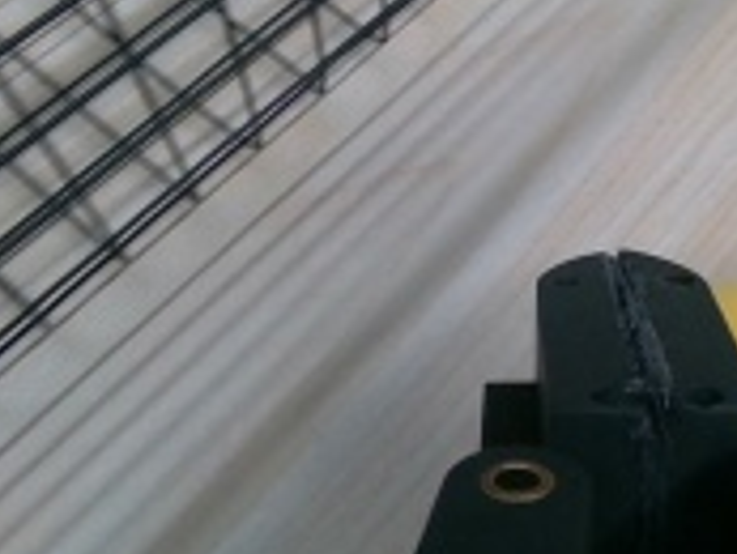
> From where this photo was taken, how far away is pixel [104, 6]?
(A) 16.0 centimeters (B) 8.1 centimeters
A
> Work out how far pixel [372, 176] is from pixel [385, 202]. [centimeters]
0.5 centimeters
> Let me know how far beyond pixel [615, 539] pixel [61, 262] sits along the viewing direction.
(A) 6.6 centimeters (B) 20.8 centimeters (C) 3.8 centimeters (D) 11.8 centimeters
A
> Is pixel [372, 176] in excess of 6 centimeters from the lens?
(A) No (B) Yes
B
